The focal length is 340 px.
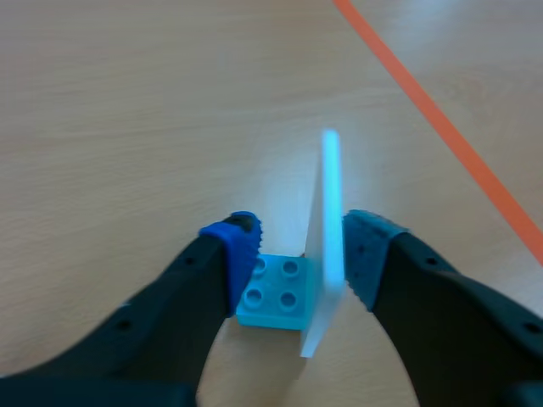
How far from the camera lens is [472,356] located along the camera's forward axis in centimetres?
8.0

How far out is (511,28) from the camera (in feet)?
1.19

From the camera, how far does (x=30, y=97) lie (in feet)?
0.71

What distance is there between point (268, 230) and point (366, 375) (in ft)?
0.30

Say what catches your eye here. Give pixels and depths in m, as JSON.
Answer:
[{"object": "little blue brick", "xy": [275, 292], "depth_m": 0.167}, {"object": "leaf card", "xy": [331, 220], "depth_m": 0.113}]

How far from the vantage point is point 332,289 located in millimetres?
102

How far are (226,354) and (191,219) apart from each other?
0.08 metres

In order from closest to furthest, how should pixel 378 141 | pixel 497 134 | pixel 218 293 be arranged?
pixel 218 293 < pixel 378 141 < pixel 497 134

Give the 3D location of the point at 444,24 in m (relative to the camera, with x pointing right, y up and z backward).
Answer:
(0.178, 0.195, -0.345)

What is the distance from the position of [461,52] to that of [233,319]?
0.33 meters

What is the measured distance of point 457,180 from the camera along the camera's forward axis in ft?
0.78

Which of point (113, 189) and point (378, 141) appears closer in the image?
point (113, 189)

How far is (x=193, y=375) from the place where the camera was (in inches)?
3.92

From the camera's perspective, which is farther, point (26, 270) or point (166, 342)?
point (26, 270)

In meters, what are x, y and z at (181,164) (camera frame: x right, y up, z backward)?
(-0.058, 0.029, -0.208)

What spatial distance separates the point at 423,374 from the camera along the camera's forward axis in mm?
100

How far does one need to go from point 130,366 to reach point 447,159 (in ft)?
0.81

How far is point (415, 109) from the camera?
26.8 cm
